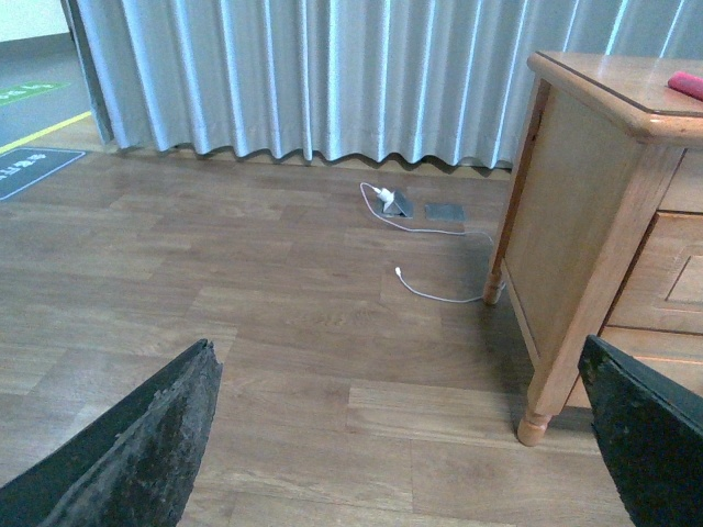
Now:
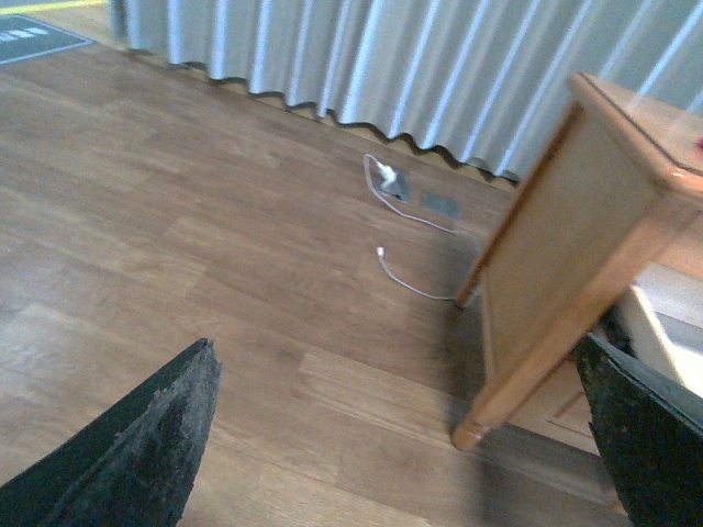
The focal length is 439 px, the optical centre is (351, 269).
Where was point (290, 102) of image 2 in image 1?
[277, 155]
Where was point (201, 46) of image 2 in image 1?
[184, 128]
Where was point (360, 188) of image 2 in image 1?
[364, 216]
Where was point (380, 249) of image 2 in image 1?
[398, 269]
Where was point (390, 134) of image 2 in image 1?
[379, 158]
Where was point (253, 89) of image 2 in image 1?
[240, 153]
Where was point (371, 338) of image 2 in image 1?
[411, 357]
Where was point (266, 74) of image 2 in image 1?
[248, 135]
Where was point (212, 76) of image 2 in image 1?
[200, 151]
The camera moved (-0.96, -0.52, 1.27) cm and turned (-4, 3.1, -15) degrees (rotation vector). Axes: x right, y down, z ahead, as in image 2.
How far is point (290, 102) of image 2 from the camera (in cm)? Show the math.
Match in image 1: (277, 155)
Lens distortion: small
With the camera's turn undone = (277, 155) rotated by (4, -3.1, 15) degrees = (288, 102)
Disparity in x = 288 - 290 = -2 px, too small to triangulate
Estimated depth: about 169.3 cm
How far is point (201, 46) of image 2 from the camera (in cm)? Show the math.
Match in image 1: (184, 128)
Lens distortion: small
With the camera's turn undone = (184, 128) rotated by (4, -3.1, 15) degrees = (200, 46)
Disparity in x = 200 - 201 = -1 px, too small to triangulate
Estimated depth: about 163.3 cm
